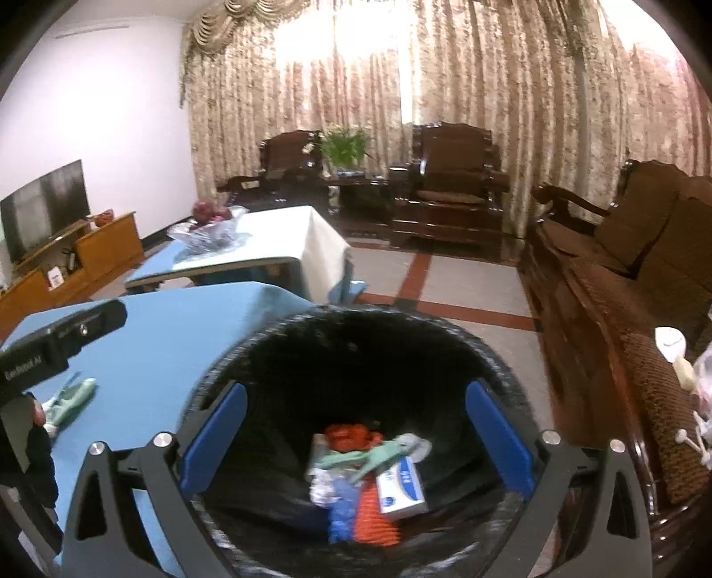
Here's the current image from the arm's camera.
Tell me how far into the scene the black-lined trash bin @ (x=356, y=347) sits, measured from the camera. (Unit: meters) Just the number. 0.362
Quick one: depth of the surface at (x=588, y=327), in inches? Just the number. 23.8
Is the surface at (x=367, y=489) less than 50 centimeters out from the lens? Yes
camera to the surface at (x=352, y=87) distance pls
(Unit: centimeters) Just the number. 204.8
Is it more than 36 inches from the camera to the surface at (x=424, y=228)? Yes
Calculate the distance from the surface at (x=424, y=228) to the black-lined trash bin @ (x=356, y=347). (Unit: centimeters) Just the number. 163.1
